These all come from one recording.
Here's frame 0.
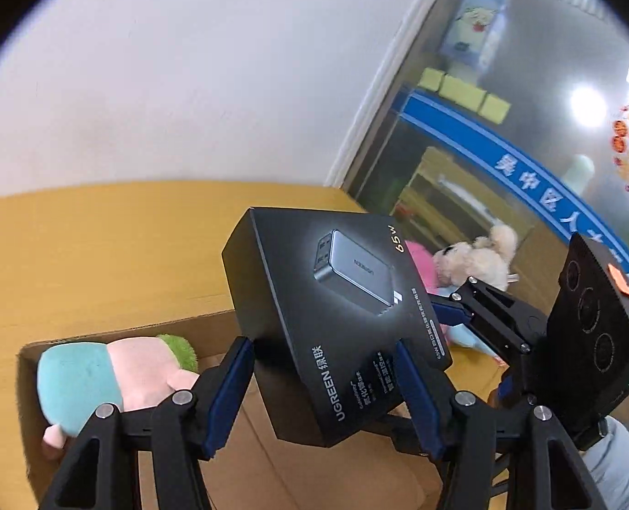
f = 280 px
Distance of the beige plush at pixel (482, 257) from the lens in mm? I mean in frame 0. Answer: about 503 mm
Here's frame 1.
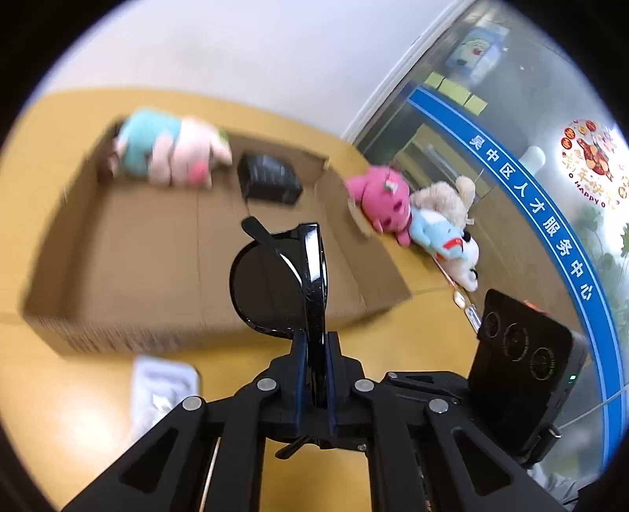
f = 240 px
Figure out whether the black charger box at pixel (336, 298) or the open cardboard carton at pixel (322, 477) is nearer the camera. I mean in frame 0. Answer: the black charger box
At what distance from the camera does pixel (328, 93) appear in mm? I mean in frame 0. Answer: about 629 mm
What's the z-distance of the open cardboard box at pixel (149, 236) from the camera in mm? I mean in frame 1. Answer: about 239 mm
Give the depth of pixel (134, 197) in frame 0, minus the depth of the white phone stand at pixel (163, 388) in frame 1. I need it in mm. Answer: 338 mm
